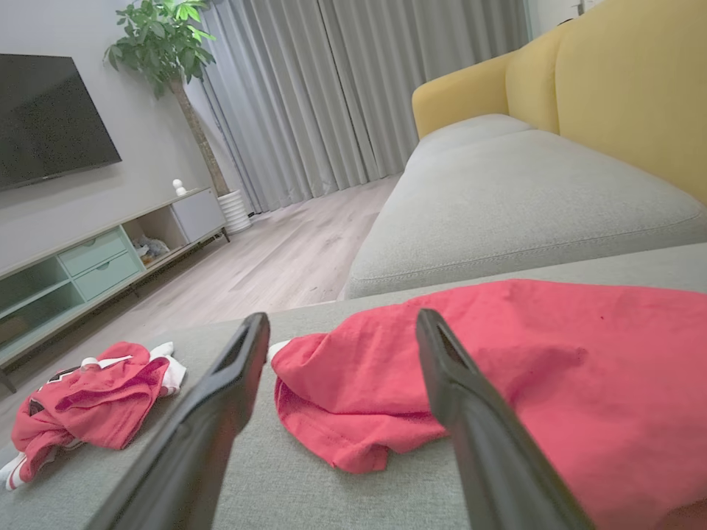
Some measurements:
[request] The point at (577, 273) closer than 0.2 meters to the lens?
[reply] no
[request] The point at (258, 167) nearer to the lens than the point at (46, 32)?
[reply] no
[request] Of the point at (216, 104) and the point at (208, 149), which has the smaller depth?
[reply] the point at (208, 149)
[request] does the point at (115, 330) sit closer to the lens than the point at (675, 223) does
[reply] no
